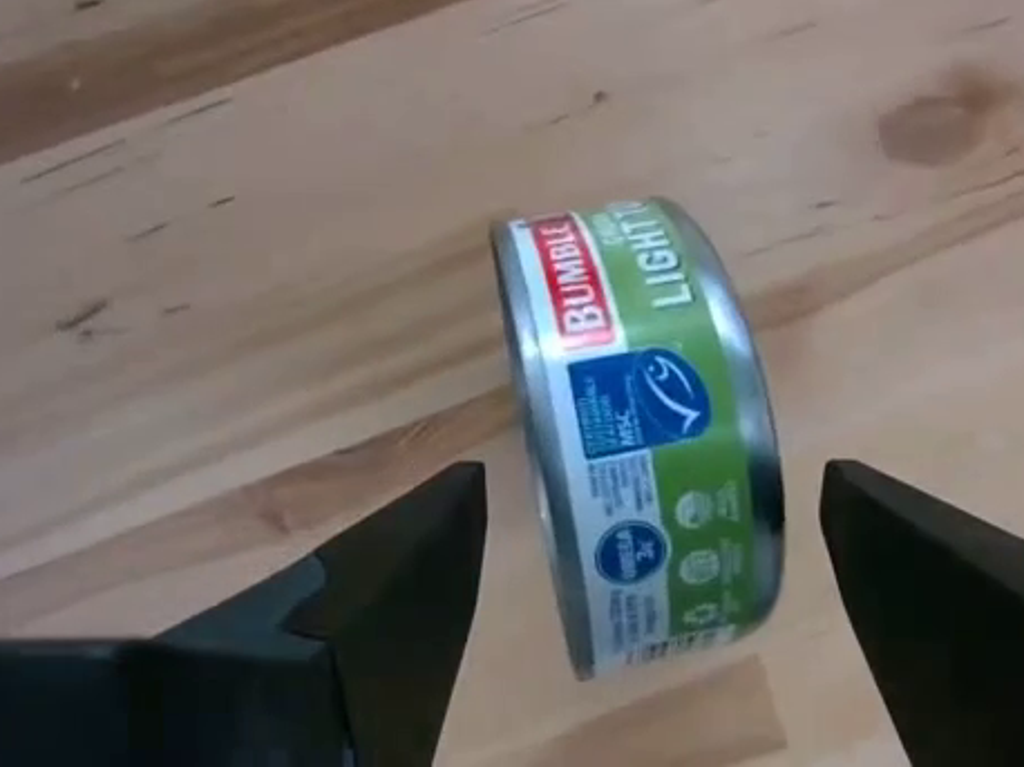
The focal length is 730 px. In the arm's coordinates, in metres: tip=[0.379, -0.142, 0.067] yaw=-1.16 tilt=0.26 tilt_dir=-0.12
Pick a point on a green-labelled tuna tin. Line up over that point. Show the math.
Green-labelled tuna tin: at (640, 383)
Going straight down, the gripper lands at: (664, 496)
Gap right in the picture ≈ -0.005 m
Gap up in the picture ≈ 0.018 m
Picture right, in the arm's axes = (cos(yaw), sin(yaw)) = (cos(-1.16), sin(-1.16)) = (0.399, -0.917)
Picture up, in the arm's axes = (-sin(yaw), cos(yaw)) = (0.917, 0.399)
Move = gap right * picture right + gap up * picture up = -0.005 * (0.399, -0.917) + 0.018 * (0.917, 0.399) = (0.015, 0.012) m
New position = tip + move = (0.379, -0.142) + (0.015, 0.012) = (0.394, -0.130) m
Length of the move = sqrt(0.015^2 + 0.012^2) = 0.019 m
Lined up to begin with (within 0.02 m)? 0.019 < 0.02, so yes
